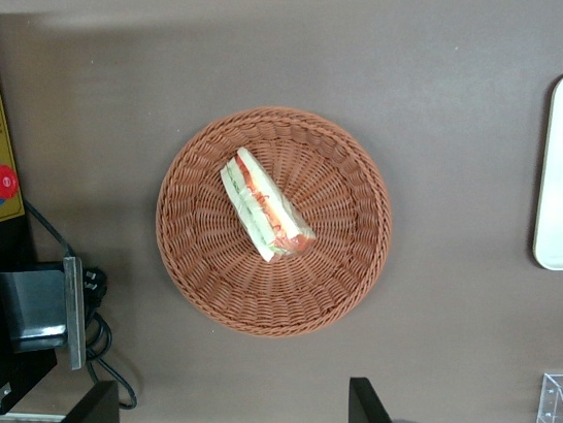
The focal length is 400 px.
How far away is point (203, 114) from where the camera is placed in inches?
20.96

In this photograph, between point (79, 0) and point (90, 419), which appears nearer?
point (90, 419)

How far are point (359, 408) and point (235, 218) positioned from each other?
42.5cm

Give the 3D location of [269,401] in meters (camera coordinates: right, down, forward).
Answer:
(-0.018, 0.295, 0.610)

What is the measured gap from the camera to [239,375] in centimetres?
60.3

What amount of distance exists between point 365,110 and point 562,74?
0.836 ft

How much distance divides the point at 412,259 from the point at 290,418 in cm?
31.3

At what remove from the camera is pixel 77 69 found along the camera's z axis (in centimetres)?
52.9

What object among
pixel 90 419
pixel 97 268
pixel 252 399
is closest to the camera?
pixel 90 419

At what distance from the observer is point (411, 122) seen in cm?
52.4

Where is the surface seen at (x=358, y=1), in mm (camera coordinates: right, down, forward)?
(96, -261, 501)

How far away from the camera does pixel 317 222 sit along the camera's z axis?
0.538 m

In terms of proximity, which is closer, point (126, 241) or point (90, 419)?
point (90, 419)

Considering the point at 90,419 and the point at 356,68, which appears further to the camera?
the point at 356,68

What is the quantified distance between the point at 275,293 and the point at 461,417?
35.6 cm

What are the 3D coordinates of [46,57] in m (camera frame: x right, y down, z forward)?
(-0.303, -0.199, 0.528)

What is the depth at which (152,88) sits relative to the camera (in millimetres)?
529

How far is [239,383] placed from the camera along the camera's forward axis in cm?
60.5

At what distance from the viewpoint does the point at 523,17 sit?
1.627 ft

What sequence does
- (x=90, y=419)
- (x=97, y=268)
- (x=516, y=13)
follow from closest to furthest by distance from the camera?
1. (x=90, y=419)
2. (x=516, y=13)
3. (x=97, y=268)

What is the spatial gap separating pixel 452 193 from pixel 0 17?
62.8 cm

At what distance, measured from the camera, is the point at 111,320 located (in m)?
0.594

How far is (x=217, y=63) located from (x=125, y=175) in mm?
195
